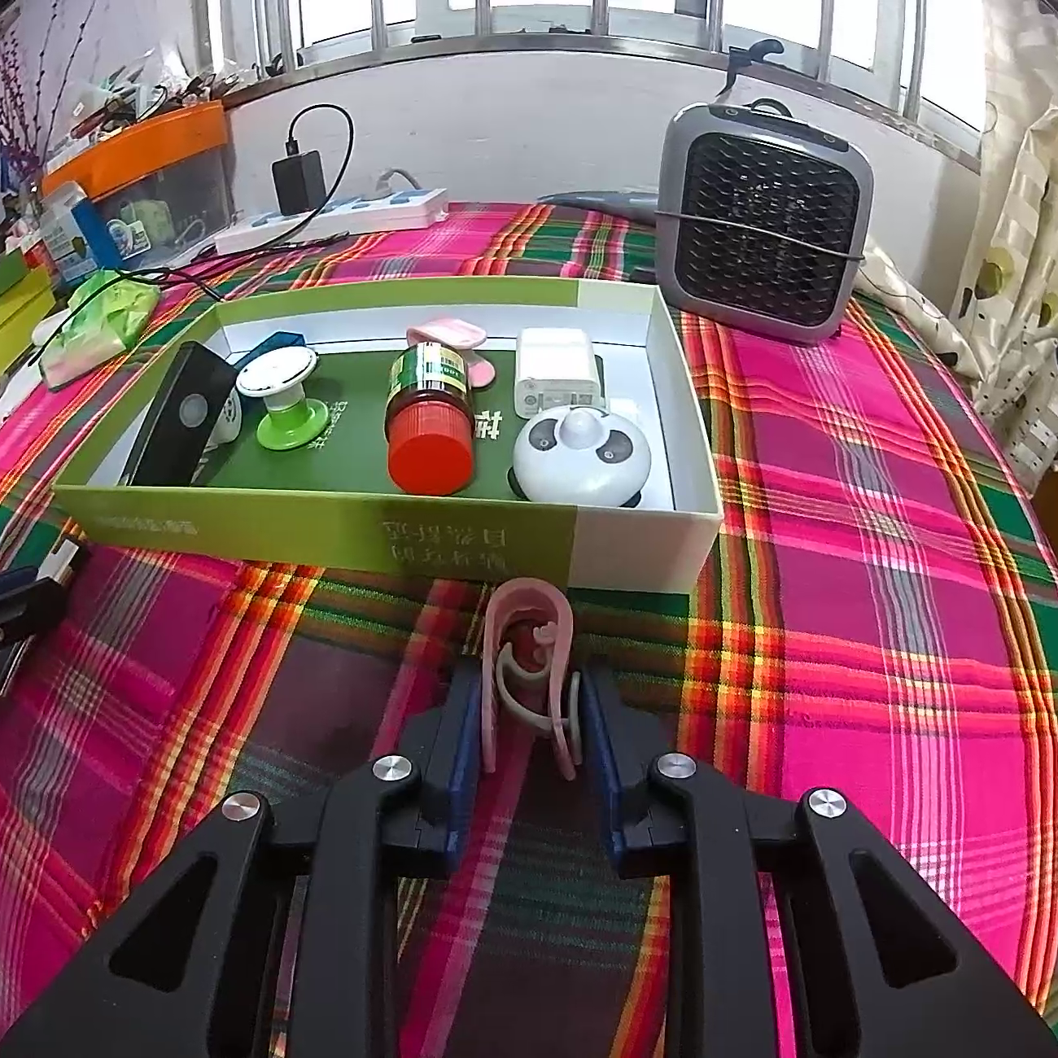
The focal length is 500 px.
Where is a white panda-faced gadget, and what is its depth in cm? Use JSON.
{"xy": [583, 456], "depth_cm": 15.3}
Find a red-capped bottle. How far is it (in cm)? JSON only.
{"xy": [430, 424], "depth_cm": 14.7}
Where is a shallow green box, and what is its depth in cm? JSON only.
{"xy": [335, 534], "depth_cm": 13.4}
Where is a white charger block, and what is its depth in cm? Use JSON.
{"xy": [559, 379], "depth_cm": 17.8}
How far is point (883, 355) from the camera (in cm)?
26.0
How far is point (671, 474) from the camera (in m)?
0.172
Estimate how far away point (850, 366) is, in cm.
24.2
